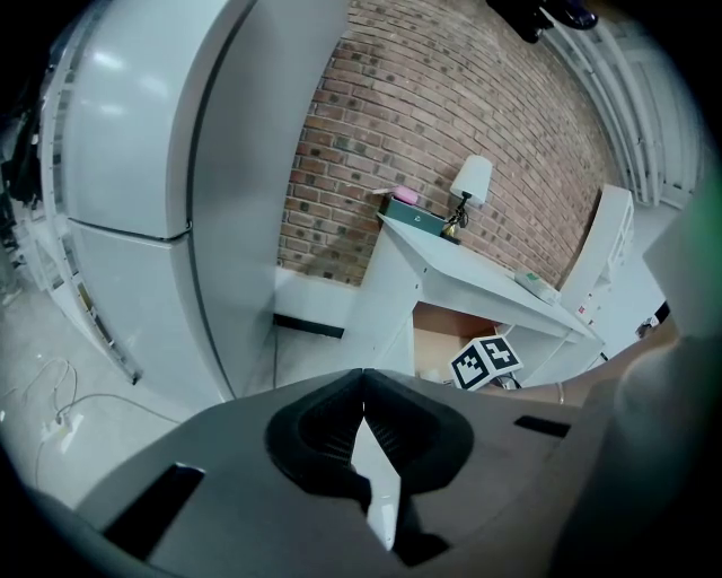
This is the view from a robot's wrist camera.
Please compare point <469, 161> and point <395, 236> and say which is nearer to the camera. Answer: point <395, 236>
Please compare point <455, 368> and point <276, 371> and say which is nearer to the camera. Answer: point <455, 368>
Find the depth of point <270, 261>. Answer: 683 mm
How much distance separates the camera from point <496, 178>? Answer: 689 mm
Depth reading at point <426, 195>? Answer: 729 mm
